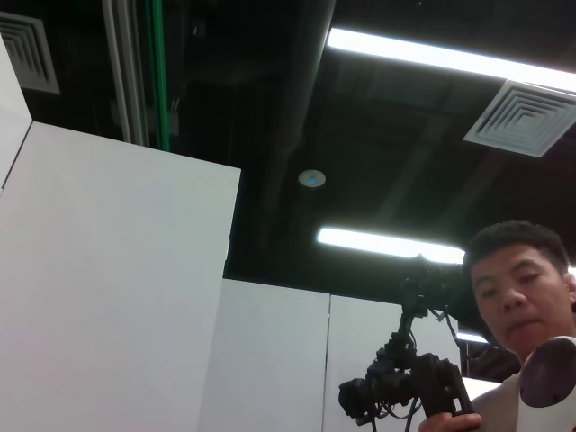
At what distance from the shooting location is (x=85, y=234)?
94.6cm

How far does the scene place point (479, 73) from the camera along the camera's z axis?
2884 millimetres

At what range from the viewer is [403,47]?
112.06 inches

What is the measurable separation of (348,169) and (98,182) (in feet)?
9.624

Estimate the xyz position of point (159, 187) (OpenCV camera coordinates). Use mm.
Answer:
(-228, -57, 1026)

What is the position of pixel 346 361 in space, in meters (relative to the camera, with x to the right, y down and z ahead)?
(0.181, 0.400, 1.537)

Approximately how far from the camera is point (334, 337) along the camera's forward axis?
61.66 inches

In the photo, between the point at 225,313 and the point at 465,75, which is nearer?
the point at 225,313

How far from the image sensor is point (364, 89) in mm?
3210

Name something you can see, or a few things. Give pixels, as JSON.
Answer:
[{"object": "person", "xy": [513, 288]}]

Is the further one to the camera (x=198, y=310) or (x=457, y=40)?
(x=457, y=40)

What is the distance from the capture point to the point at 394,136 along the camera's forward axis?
11.369 feet

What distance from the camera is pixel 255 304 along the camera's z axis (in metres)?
1.575

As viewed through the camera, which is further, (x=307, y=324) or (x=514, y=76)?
(x=514, y=76)

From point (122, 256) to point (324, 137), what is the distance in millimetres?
2783

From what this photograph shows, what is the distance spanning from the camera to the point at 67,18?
9.462ft

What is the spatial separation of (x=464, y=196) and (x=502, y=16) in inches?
54.78

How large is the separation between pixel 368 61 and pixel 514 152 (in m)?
1.076
